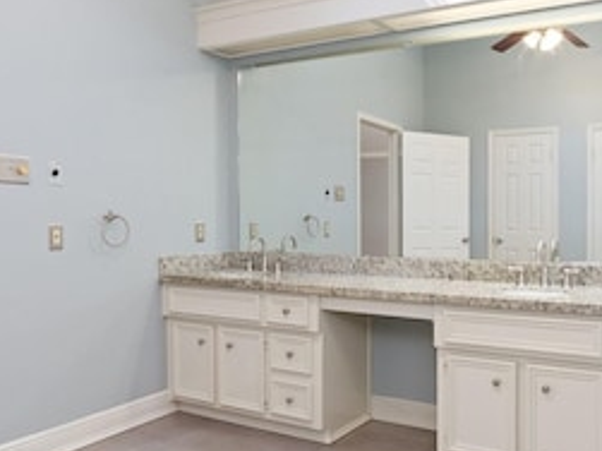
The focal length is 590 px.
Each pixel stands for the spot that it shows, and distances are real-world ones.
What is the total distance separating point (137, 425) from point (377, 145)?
6.53ft

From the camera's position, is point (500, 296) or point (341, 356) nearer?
point (500, 296)

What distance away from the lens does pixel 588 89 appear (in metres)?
2.65

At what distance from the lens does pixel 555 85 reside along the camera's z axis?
2.73 m

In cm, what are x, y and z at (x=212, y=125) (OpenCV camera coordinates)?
(-51, -61, 377)

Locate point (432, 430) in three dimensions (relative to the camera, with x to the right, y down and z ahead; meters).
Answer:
(0.72, 1.09, 3.07)

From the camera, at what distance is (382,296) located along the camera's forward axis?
2647 millimetres

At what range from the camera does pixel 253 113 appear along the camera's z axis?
3.84 meters

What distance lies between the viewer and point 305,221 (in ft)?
11.8

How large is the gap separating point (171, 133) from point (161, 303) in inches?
38.3

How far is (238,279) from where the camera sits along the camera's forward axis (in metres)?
3.17

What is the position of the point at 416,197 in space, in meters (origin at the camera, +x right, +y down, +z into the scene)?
(0.64, -0.15, 3.14)

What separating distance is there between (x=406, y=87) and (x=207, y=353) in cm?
181

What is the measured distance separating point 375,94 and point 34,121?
5.56 feet

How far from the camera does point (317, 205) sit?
3555mm

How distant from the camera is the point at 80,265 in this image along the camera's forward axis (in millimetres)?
3103

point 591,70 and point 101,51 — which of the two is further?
point 101,51

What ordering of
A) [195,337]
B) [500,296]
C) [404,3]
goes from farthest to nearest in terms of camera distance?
1. [195,337]
2. [404,3]
3. [500,296]

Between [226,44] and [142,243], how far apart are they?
124 centimetres

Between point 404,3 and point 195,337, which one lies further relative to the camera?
point 195,337

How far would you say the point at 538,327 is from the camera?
89.2 inches

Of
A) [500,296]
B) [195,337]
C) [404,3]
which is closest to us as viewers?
[500,296]

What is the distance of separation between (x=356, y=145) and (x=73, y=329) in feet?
5.72
